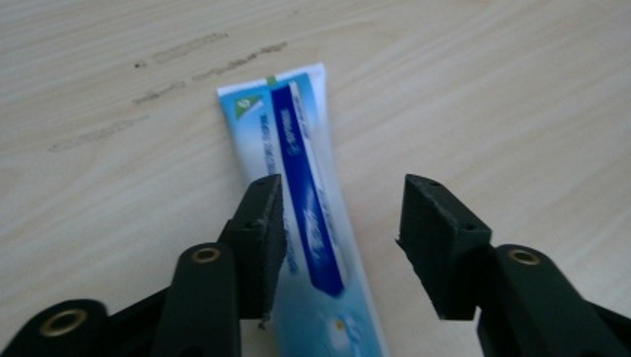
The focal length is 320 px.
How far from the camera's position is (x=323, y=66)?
0.633ft

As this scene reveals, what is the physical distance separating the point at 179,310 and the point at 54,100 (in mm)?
176

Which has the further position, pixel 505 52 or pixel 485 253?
pixel 505 52

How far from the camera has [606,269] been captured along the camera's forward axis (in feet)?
0.519

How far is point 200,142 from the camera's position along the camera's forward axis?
6.58 inches

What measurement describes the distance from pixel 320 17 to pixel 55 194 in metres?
0.178

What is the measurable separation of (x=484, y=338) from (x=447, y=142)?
12.9 cm

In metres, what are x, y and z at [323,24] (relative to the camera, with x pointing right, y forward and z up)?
(0.005, 0.206, 0.099)

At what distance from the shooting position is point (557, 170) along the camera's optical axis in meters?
0.178

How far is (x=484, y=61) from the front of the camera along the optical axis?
205 mm

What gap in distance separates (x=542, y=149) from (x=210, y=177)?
0.601ft

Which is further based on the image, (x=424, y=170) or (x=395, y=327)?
(x=424, y=170)

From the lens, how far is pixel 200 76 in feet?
0.601

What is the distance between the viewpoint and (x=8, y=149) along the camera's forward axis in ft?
0.519

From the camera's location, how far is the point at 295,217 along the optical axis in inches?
5.15

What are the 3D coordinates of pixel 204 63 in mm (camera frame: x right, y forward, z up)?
(-65, 187, 67)

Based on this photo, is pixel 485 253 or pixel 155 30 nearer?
pixel 485 253

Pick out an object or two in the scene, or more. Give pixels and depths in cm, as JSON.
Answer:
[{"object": "blue-and-white plastic toothpaste tube", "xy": [310, 216], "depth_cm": 13.0}]
